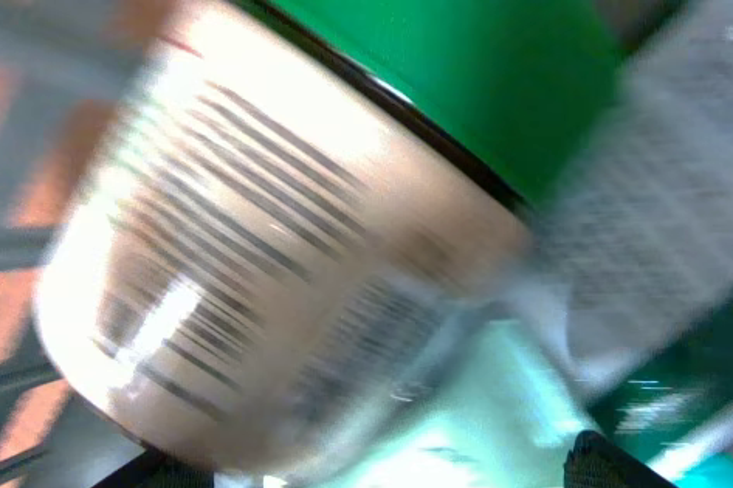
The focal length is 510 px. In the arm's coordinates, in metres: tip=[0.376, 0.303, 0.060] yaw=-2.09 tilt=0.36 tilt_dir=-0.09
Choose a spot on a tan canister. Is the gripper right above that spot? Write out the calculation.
Tan canister: pixel (251, 265)
Spot straight below the gripper: (398, 432)
Error right in the picture: about -0.016 m
Error up in the picture: about 0.039 m
Picture right, in the arm's axes = (cos(yaw), sin(yaw)) = (cos(-2.09), sin(-2.09)) = (-0.496, -0.868)
Picture up, in the arm's axes = (-sin(yaw), cos(yaw)) = (0.868, -0.496)
Move = error right * picture right + error up * picture up = -0.016 * (-0.496, -0.868) + 0.039 * (0.868, -0.496) = (0.042, -0.005) m
Target = tip + move = (0.376, 0.303) + (0.042, -0.005) = (0.418, 0.298) m
Distance to move = sqrt(0.042^2 + (-0.005)^2) = 0.042 m
Lined up (within 0.02 m)? 0.042 >= 0.02, so no
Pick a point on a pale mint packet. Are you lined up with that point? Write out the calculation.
Pale mint packet: pixel (498, 419)
Spot straight below the gripper: (398, 432)
Error right in the picture: about 0.019 m
Error up in the picture: about 0.004 m
Picture right, in the arm's axes = (cos(yaw), sin(yaw)) = (cos(-2.09), sin(-2.09)) = (-0.496, -0.868)
Picture up, in the arm's axes = (-sin(yaw), cos(yaw)) = (0.868, -0.496)
Move = error right * picture right + error up * picture up = 0.019 * (-0.496, -0.868) + 0.004 * (0.868, -0.496) = (-0.006, -0.018) m
Target = tip + move = (0.376, 0.303) + (-0.006, -0.018) = (0.370, 0.285) m
Distance to move = sqrt((-0.006)^2 + (-0.018)^2) = 0.019 m
Lined up (within 0.02 m)? 0.019 < 0.02, so yes
